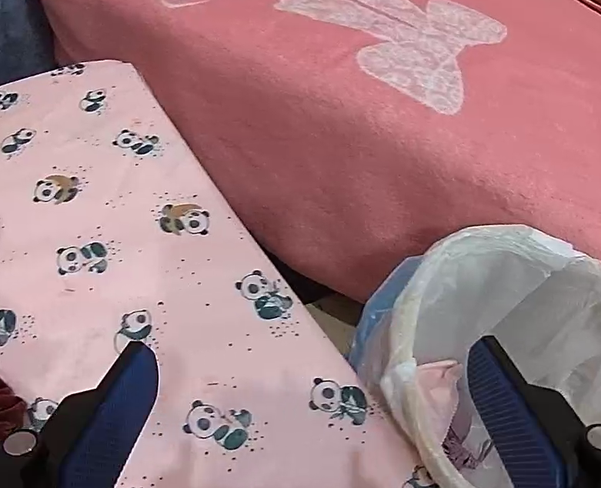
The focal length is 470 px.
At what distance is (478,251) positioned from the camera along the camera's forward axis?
348 mm

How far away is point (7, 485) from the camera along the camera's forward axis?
63mm

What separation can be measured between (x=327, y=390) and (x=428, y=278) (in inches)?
3.75

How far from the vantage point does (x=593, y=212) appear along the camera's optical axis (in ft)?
1.149

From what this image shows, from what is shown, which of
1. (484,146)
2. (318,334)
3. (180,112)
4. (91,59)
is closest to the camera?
(318,334)

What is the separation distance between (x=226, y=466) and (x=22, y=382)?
0.409 feet

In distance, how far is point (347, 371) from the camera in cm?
27.8

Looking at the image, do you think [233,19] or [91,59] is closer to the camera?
[233,19]

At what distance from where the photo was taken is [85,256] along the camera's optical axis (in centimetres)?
28.5

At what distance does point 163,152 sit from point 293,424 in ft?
0.737

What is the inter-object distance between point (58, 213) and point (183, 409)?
0.163 meters

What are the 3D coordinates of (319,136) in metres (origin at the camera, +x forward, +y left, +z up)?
(0.408, -0.017, 0.094)

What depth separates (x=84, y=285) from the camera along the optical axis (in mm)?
274

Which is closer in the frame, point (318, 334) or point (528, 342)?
point (318, 334)

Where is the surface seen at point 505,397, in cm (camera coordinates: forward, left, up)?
(9.1, -4.3, -3.3)

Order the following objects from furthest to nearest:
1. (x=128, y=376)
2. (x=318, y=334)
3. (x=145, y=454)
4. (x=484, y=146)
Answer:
(x=484, y=146), (x=318, y=334), (x=145, y=454), (x=128, y=376)

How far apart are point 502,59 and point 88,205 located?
44.8cm

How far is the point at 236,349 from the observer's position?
10.69 inches

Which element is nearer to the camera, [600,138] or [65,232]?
[65,232]

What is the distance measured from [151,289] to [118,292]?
0.071 feet

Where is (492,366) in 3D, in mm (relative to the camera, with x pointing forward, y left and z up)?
(100, -44, -28)

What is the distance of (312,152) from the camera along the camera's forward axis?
0.423 metres

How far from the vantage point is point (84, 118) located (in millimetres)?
360
